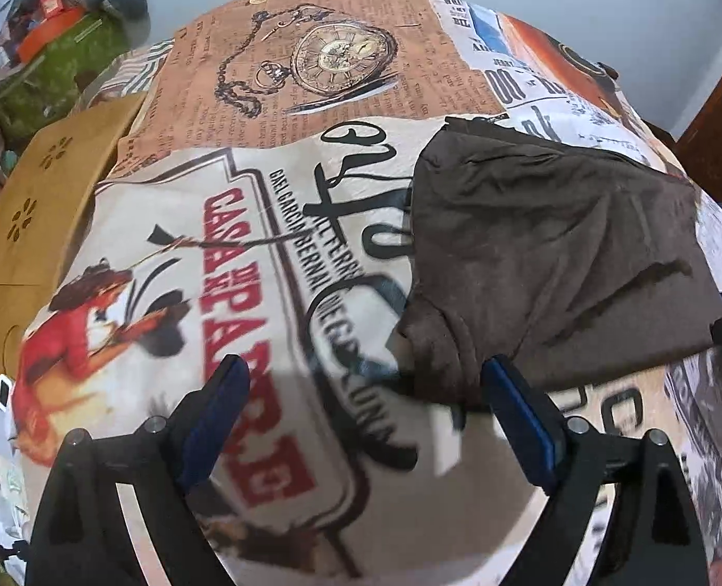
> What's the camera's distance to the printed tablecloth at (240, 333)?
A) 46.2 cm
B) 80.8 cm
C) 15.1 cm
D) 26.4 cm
C
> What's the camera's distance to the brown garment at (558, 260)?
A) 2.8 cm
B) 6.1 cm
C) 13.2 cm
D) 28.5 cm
C
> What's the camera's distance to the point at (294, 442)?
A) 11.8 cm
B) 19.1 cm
A
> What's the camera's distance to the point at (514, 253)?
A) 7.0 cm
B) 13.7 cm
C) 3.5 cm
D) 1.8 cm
B
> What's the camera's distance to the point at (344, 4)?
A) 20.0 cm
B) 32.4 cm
B
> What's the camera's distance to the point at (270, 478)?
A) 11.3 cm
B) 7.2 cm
A
